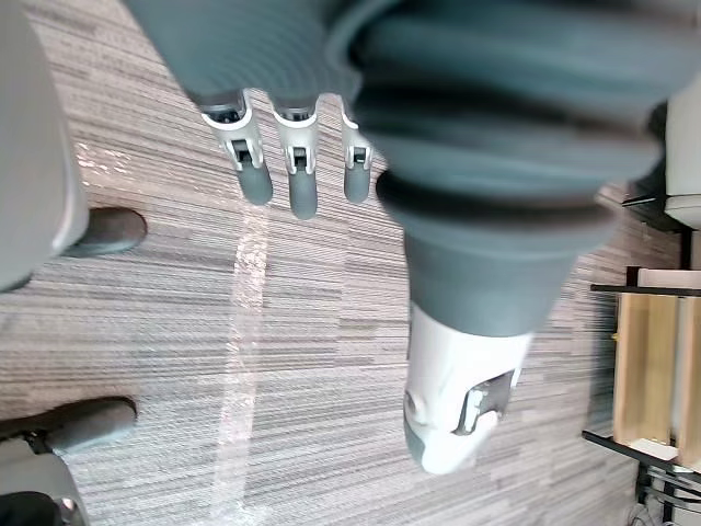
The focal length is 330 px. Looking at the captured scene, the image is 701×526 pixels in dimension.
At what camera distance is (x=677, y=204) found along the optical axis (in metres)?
1.15

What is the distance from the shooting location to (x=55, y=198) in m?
0.20

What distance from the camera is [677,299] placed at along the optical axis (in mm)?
1033

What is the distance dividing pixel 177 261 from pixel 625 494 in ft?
6.32

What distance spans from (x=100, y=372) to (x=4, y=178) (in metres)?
0.41

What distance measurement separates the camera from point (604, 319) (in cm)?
123.6

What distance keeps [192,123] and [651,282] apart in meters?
1.55

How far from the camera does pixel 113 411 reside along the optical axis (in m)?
0.47

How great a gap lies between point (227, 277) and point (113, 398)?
236 millimetres

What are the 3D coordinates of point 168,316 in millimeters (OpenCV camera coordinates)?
(-298, 69, 519)

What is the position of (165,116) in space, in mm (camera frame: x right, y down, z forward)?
(-293, -237, 506)

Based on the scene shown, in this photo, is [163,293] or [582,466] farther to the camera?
[582,466]

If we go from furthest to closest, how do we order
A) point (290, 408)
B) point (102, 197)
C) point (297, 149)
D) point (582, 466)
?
1. point (582, 466)
2. point (290, 408)
3. point (102, 197)
4. point (297, 149)

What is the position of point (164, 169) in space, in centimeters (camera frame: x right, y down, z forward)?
(-29.6, -15.7, 50.8)

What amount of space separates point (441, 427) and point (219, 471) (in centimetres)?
62.5

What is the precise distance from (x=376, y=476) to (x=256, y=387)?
36.0 cm

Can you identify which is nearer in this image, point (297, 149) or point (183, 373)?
point (297, 149)

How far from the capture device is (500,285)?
2.43 inches

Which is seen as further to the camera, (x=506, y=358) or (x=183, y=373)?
(x=183, y=373)

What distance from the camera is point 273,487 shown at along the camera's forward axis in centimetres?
61.4

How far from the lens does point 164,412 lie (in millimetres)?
520

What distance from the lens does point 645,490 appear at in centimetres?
139.4

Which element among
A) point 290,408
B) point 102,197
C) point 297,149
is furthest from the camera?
point 290,408
